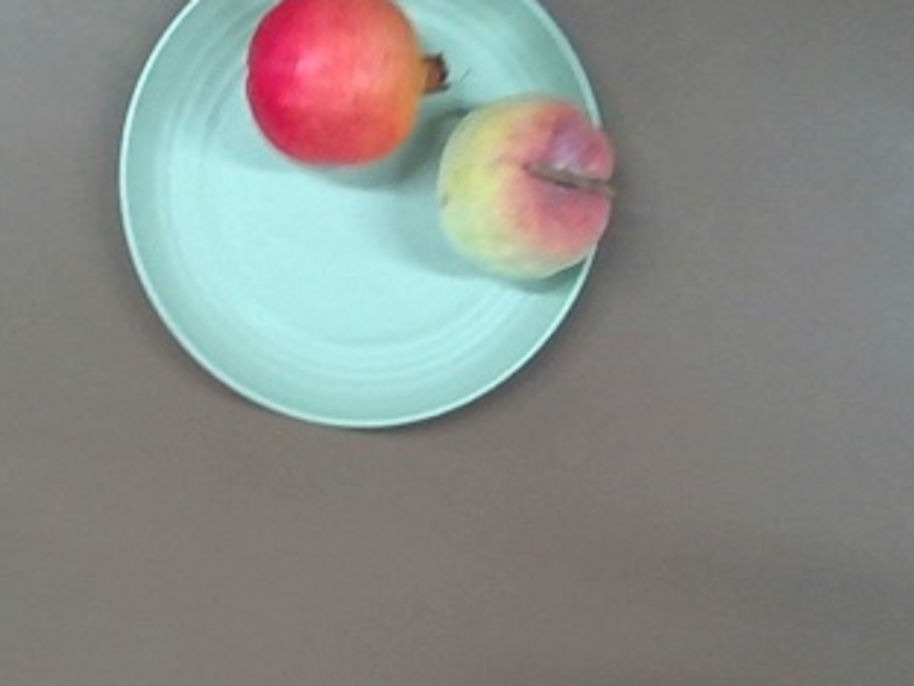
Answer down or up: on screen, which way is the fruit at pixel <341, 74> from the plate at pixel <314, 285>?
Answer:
up
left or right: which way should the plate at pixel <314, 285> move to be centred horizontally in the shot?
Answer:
right
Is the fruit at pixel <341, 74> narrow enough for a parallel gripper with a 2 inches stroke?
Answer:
nope
